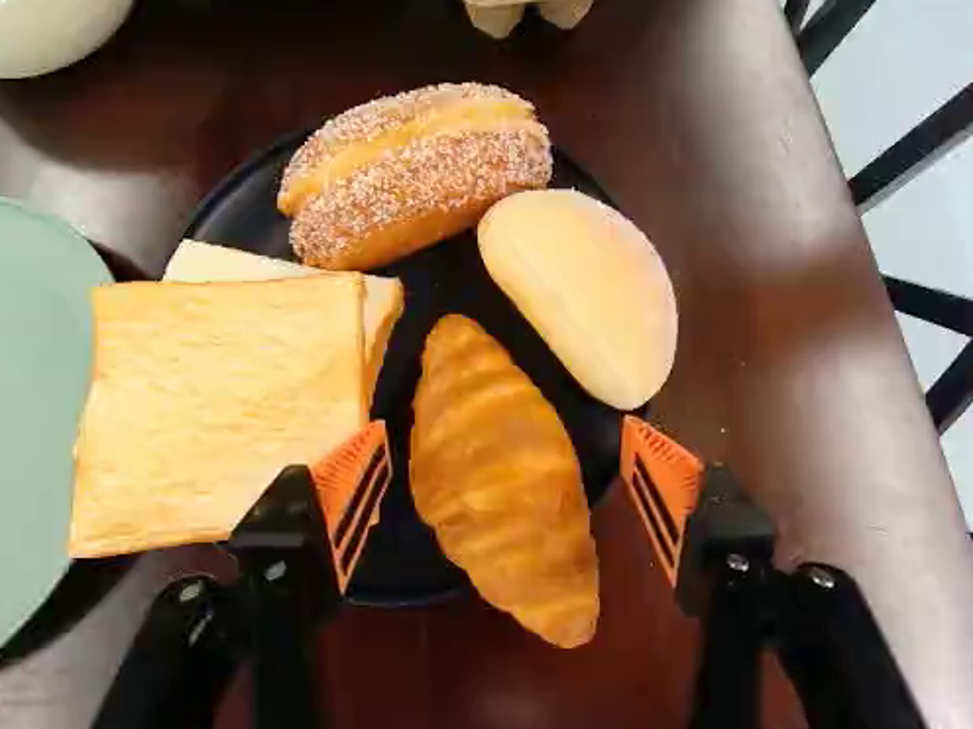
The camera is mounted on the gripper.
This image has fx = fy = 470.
The longest measurement of the pale bun is around 10.5 cm.
The distance of the golden-brown croissant from the black plate is about 7.2 cm.
The physical width of the pale bun comes out to 6.1 cm.
From where the picture was taken, the pale bun is about 19.5 cm away.
